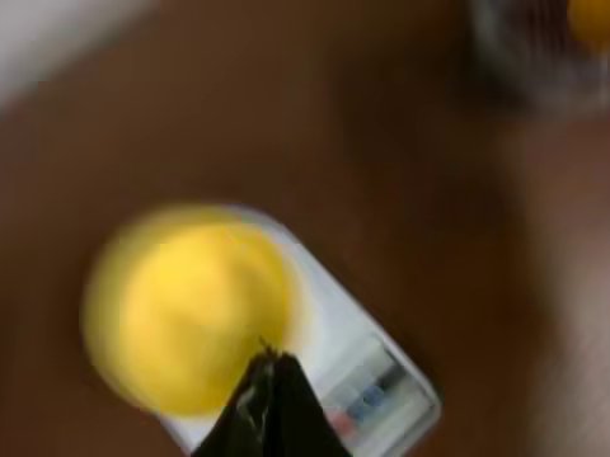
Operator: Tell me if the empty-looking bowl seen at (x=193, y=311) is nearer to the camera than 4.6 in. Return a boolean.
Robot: False
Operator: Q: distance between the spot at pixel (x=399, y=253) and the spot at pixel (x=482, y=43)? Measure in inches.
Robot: 7.1 in
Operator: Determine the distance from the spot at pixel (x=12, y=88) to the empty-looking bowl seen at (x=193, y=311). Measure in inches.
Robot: 11.9 in
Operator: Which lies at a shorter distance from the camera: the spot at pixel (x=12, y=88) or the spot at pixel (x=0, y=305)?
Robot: The spot at pixel (x=0, y=305)
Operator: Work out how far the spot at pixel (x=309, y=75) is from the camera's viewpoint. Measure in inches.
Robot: 14.6 in
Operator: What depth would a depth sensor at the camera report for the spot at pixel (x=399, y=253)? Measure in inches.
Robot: 12.8 in
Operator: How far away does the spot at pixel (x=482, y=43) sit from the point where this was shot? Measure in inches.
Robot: 13.1 in
